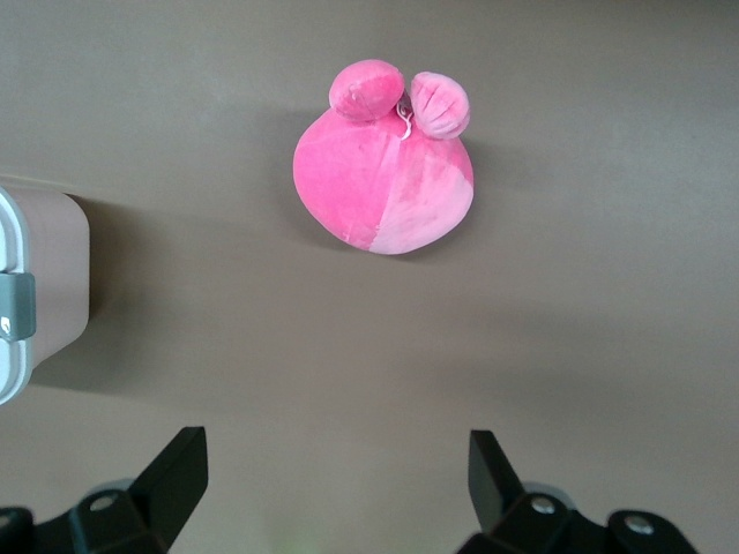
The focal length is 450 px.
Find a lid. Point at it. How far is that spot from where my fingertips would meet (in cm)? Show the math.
Where the fingertips would meet: pixel (342, 441), depth: about 16.4 cm
Lid: pixel (16, 279), depth: about 41.0 cm
Ahead = object depth - fingertip depth = 41.0 - 16.4 = 24.6 cm
Right of the fingertips: about -31.9 cm
Down from the fingertips: about -5.9 cm
Distance = sqrt(ahead^2 + right^2 + down^2) = sqrt(24.6^2 + (-31.9)^2 + (-5.9)^2) = 40.7 cm
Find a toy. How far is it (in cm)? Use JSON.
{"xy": [383, 166], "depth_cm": 38.6}
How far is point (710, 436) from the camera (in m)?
0.587
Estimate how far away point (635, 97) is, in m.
0.503
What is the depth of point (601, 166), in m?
0.520
